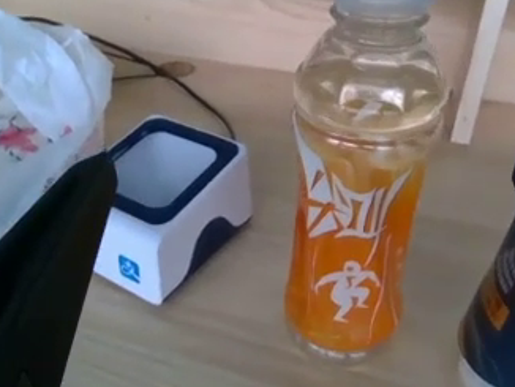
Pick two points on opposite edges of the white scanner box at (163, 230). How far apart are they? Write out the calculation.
Physical size ~ 12.3 cm
Endpoints: (140, 296), (198, 130)
Size in the image = sqrt((198 - 140)**2 + (296 - 130)**2) = 176 px
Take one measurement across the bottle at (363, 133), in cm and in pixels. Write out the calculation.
Physical size ~ 5.8 cm
Endpoints: (293, 119), (429, 148)
Size in the image = sqrt((429 - 293)**2 + (148 - 119)**2) = 139 px
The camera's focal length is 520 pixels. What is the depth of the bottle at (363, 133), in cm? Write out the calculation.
Distance = focal length * physical size / size in the image = 520 * 5.8 / 139 = 21.7 cm
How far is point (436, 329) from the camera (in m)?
0.324
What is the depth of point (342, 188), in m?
0.225
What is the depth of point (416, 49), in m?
0.199
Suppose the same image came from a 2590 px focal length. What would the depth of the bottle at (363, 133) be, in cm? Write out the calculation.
Distance = focal length * physical size / size in the image = 2590 * 5.8 / 139 = 108.1 cm
